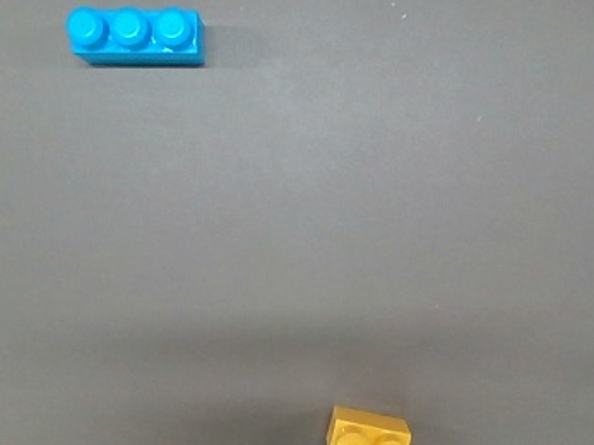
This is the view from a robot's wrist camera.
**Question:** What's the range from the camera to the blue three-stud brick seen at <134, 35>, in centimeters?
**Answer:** 49.0

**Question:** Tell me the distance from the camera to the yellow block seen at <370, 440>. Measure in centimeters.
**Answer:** 51.3

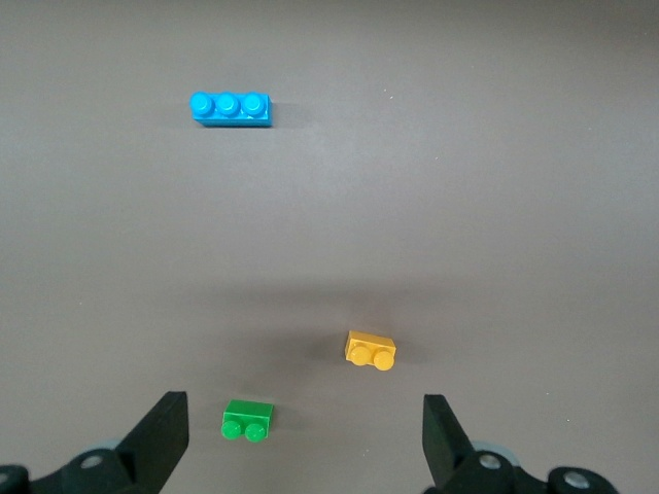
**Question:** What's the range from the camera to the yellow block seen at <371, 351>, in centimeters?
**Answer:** 52.5

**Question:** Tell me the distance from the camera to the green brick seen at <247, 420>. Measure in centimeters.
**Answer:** 53.3

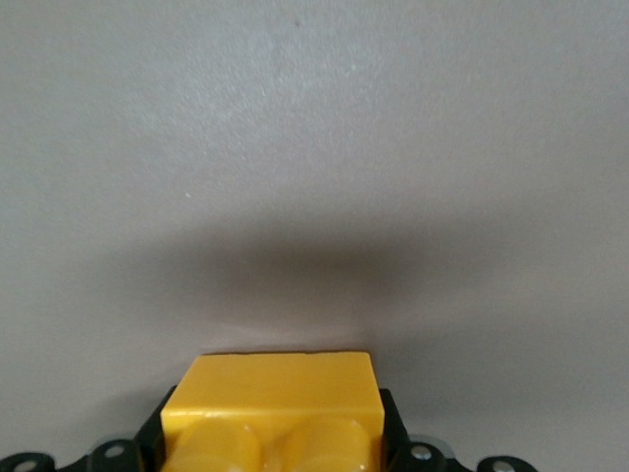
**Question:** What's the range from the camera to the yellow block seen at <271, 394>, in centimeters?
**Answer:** 12.6

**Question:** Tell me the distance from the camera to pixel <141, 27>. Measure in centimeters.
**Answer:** 13.8

